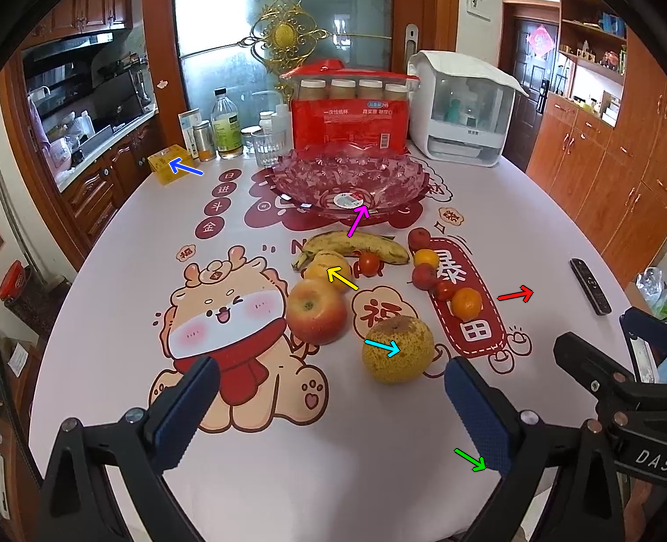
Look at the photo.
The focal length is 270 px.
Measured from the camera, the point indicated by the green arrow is 0.191m away.
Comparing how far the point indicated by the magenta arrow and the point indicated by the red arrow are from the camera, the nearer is the point indicated by the red arrow.
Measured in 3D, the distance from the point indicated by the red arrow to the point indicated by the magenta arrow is 0.322m.
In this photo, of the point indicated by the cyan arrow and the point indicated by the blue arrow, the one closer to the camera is the point indicated by the cyan arrow.
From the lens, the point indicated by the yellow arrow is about 0.309m away.
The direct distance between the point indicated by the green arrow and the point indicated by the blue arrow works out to 0.836m.
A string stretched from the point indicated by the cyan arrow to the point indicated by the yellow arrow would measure 0.122m.
